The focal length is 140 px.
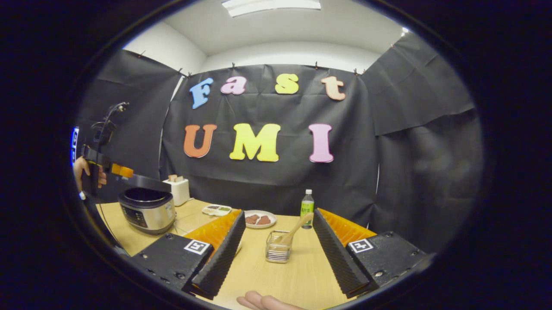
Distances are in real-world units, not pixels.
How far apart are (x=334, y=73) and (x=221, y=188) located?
5.106ft

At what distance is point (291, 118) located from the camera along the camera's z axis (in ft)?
3.271

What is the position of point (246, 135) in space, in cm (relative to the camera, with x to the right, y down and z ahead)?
(-23.3, -19.2, 99.3)

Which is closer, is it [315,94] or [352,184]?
[352,184]

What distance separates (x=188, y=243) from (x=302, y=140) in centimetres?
93.3

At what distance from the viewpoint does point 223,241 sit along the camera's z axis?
0.272ft

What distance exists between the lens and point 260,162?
0.955 m

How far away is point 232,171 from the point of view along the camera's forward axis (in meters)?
0.948

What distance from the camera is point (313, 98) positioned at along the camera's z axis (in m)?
0.990

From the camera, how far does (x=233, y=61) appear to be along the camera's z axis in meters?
1.271

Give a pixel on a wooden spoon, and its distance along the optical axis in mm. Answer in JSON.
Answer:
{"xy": [295, 230], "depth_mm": 358}

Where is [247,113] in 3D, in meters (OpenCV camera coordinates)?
(-0.235, -0.394, 1.009)

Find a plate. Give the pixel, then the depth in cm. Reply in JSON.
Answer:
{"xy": [260, 218], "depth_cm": 65.4}

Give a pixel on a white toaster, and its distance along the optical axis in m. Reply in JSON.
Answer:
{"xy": [178, 189], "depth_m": 0.650}

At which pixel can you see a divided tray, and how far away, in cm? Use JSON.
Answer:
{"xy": [217, 209], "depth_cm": 71.1}

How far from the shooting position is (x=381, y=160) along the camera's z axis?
2.551ft

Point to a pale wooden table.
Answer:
(276,275)

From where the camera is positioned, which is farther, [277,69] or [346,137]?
[277,69]

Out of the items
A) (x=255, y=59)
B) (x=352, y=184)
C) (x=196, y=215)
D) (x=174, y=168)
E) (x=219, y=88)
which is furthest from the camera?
(x=255, y=59)

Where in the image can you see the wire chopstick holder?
(278, 247)

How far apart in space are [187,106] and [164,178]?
2.593 feet

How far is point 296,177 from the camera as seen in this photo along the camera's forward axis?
2.953 feet

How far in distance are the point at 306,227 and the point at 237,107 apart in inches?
41.76
